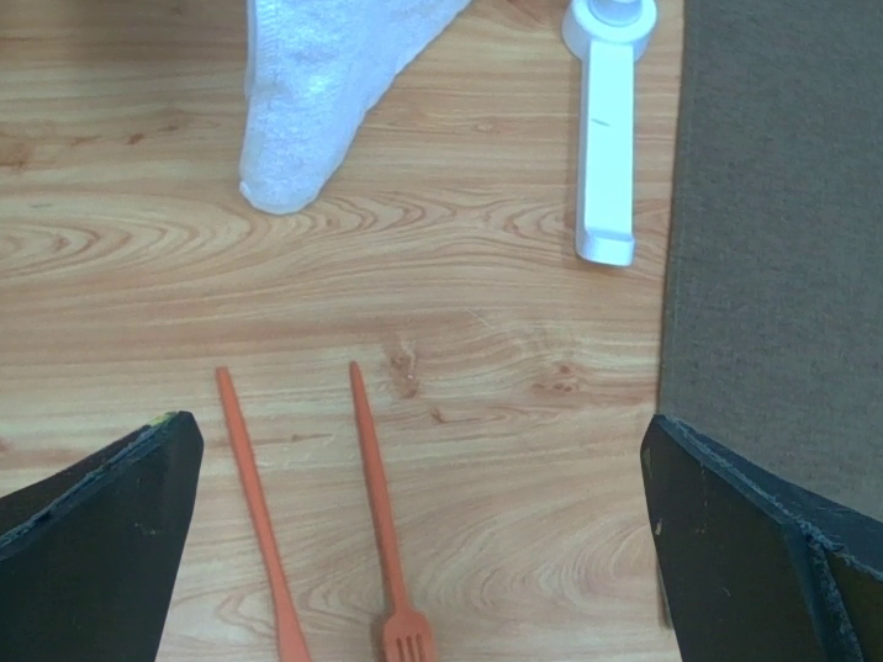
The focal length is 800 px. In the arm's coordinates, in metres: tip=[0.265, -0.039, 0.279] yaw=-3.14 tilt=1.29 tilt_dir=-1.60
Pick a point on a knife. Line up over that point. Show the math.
Knife: pixel (266, 549)
Where the gripper would land: (357, 586)
Gap right in the picture ≈ -0.046 m
Gap up in the picture ≈ 0.016 m
Picture right, in the arm's axes = (cos(yaw), sin(yaw)) = (cos(-3.14), sin(-3.14)) = (-1.000, -0.002)
Picture up, in the arm's axes = (-sin(yaw), cos(yaw)) = (0.002, -1.000)
Move = gap right * picture right + gap up * picture up = -0.046 * (-1.000, -0.002) + 0.016 * (0.002, -1.000) = (0.046, -0.016) m
Target = tip + move = (0.265, -0.039) + (0.046, -0.016) = (0.311, -0.055) m
Distance to move = sqrt(0.046^2 + (-0.016)^2) = 0.049 m
Lined up to begin with (within 0.02 m)? 0.049 >= 0.02, so no
